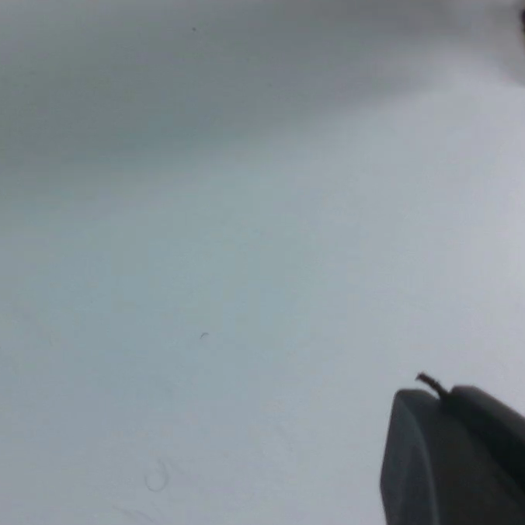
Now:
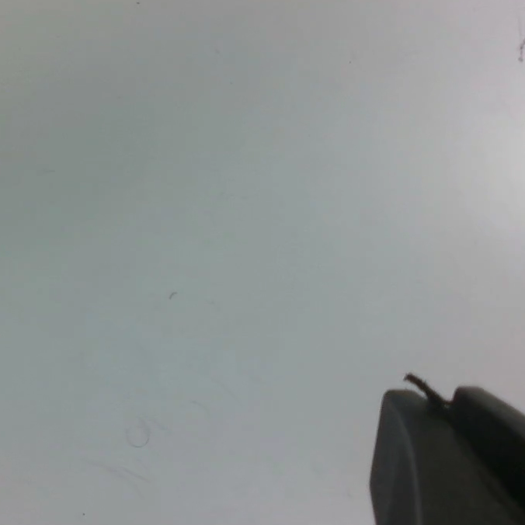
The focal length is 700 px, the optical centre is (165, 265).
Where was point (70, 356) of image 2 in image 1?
[96, 395]
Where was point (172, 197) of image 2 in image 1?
[212, 238]
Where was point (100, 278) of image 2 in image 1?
[133, 316]
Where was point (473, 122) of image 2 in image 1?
out of view
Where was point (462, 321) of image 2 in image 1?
[499, 388]
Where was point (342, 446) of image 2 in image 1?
[366, 508]
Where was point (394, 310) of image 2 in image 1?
[431, 371]
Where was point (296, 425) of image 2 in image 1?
[320, 483]
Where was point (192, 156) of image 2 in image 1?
[236, 197]
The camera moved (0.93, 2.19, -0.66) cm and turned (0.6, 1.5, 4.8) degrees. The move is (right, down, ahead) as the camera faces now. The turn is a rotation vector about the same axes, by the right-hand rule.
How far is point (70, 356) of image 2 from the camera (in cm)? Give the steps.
Match in image 1: (96, 395)
Lens distortion: small
Without the rotation = (96, 395) rotated by (-0.6, -1.5, -4.8) degrees = (89, 409)
Parallax in y = 409 - 356 = 53 px
Pixels from centre = 409 - 265 = 144 px
Depth = (focal length * move down - pixels from centre * move ahead) / parallax = (700 * 2.19 - 144 * (-0.66)) / 53 = (1533 - (-95.04)) / 53 = 1628.04 / 53 = 30.7 cm
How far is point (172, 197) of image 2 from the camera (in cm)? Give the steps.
Match in image 1: (212, 238)
Lens distortion: small
Without the rotation = (212, 238) rotated by (-0.6, -1.5, -4.8) degrees = (192, 242)
Parallax in y = 242 - 197 = 45 px
Pixels from centre = 242 - 265 = -23 px
Depth = (focal length * move down - pixels from centre * move ahead) / parallax = (700 * 2.19 - (-23) * (-0.66)) / 45 = (1533 - 15.18) / 45 = 1517.82 / 45 = 33.7 cm
